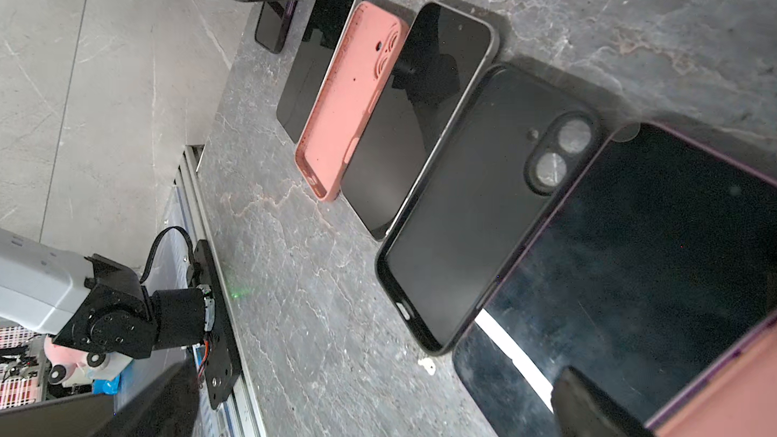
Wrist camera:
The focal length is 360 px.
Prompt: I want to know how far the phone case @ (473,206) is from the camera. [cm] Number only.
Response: 20.5

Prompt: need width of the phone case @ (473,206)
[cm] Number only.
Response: 7.0

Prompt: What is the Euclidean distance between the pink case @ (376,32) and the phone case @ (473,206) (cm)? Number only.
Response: 16.1

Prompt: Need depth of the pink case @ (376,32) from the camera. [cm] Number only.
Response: 29.1

